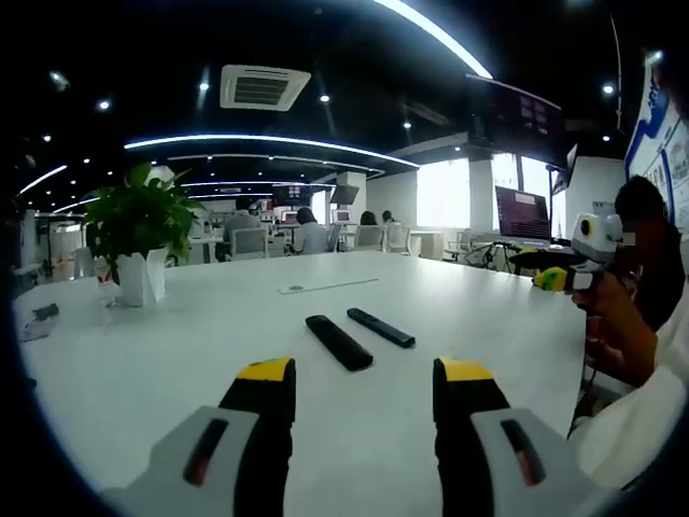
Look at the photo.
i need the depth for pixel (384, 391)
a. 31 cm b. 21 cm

b.

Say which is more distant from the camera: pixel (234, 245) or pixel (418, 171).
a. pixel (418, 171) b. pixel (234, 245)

a.

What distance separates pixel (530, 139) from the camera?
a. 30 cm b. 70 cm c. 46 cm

b.

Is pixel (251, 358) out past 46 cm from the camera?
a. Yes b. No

b.

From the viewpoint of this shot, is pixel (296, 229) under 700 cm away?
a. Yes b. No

a.

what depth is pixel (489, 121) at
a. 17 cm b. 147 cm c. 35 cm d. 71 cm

d.

